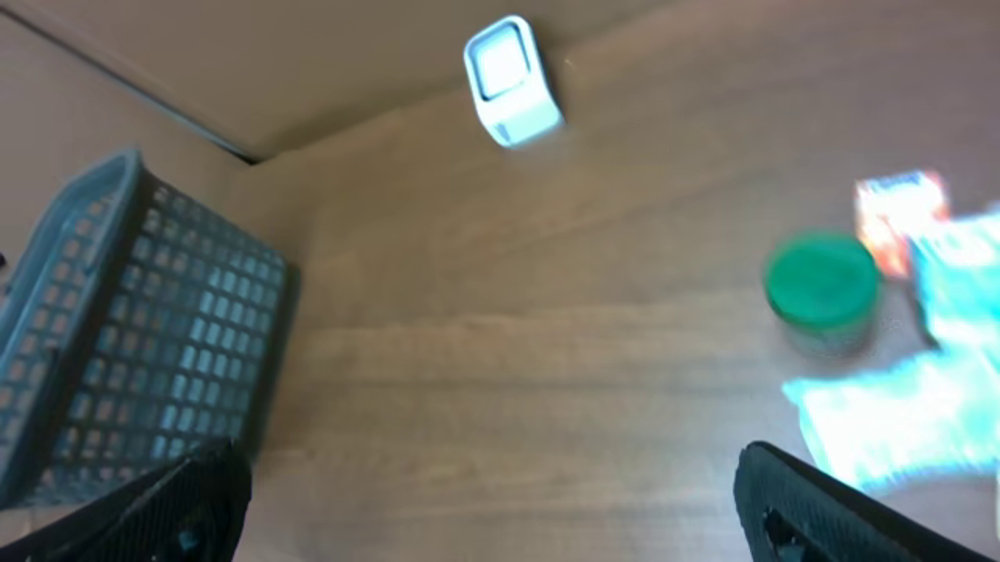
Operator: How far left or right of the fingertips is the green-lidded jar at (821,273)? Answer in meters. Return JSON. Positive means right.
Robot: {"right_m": 0.210}
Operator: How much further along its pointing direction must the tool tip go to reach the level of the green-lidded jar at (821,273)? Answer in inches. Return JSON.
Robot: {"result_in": 9.0}
